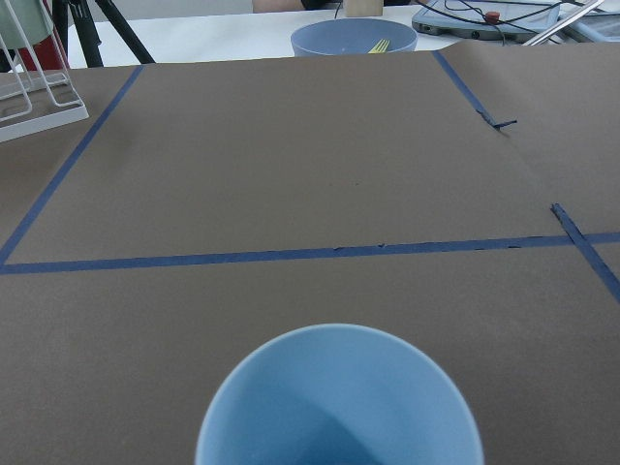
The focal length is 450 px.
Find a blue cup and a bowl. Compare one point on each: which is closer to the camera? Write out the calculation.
Blue cup: at (327, 394), depth ≈ 16.4 cm
Bowl: at (347, 36), depth ≈ 77.0 cm
Comparison: 16.4 < 77.0
Closer: blue cup
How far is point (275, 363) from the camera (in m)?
0.15
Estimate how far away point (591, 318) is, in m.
0.26
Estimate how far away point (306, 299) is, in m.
0.28
